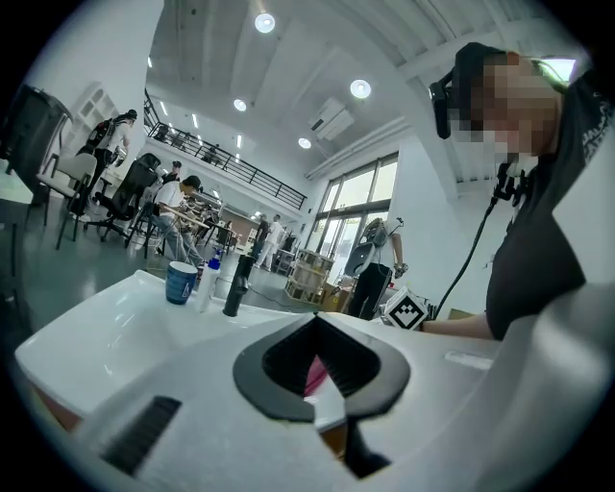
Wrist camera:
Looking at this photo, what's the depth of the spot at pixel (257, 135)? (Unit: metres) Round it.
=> 5.26 metres
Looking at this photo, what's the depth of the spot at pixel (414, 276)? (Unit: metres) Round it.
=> 2.07 metres
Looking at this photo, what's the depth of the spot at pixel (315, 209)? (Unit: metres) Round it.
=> 6.05 metres
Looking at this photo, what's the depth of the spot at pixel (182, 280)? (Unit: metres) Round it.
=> 0.27 metres
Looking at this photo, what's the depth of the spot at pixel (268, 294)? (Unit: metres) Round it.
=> 2.23 metres
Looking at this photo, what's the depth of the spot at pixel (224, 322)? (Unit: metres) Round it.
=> 0.32 metres
